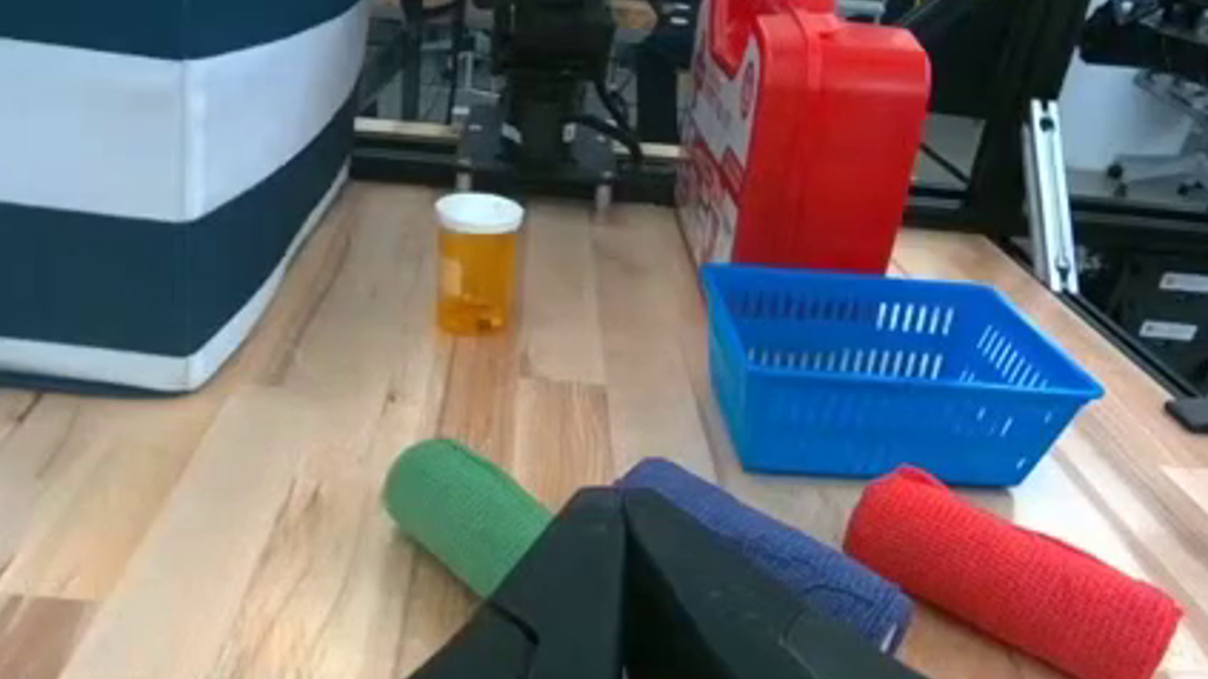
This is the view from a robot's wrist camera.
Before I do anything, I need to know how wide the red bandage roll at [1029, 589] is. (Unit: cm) 3.8
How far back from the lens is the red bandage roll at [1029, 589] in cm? 30.9
